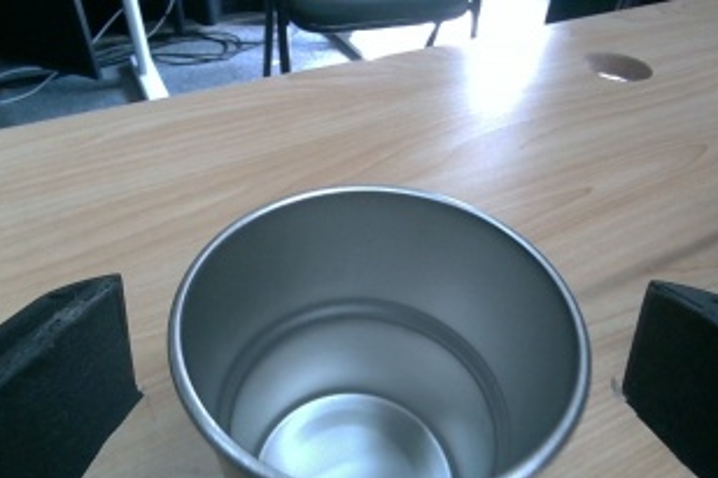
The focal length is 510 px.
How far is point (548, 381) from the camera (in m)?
0.101
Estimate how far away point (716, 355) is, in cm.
7.0
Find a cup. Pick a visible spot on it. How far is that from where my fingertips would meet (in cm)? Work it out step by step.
Where the fingertips would meet: pixel (377, 309), depth ≈ 11.2 cm
Cup: pixel (374, 374), depth ≈ 16.3 cm
Ahead = object depth - fingertip depth = 16.3 - 11.2 = 5.1 cm
Right of the fingertips ≈ 0.4 cm
Down from the fingertips ≈ 2.4 cm
Total distance = √(ahead² + right² + down²) = √(5.1² + 0.4² + 2.4²) = 5.7 cm
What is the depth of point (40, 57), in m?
1.411
